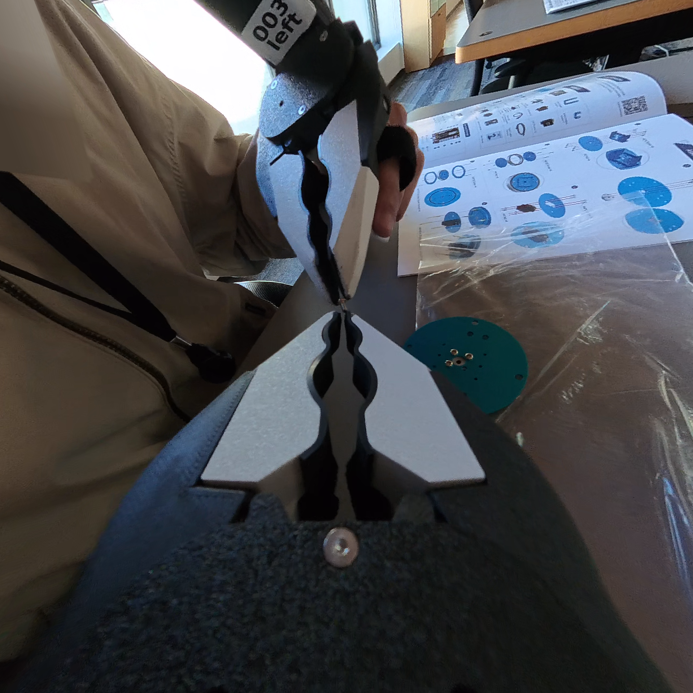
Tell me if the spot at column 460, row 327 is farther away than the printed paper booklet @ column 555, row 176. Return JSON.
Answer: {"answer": false}
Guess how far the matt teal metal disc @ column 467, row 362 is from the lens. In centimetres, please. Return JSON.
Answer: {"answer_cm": 19.3}
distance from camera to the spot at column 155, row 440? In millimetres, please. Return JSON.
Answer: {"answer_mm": 235}
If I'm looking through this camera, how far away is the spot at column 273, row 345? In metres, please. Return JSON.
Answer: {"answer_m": 0.260}
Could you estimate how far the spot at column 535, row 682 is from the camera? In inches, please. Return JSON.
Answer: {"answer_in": 1.5}
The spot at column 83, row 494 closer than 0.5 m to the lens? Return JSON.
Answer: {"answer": true}
